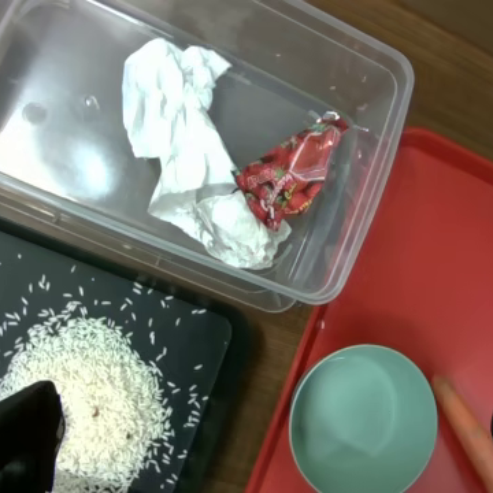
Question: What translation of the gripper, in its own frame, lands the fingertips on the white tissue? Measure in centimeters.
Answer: left 8.5, up 4.2, forward 28.5

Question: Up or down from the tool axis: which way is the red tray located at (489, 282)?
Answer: down

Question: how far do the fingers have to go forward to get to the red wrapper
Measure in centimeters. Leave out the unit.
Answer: 27.2

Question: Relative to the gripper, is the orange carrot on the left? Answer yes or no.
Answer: No

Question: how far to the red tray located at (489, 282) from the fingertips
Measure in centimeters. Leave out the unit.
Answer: 38.2

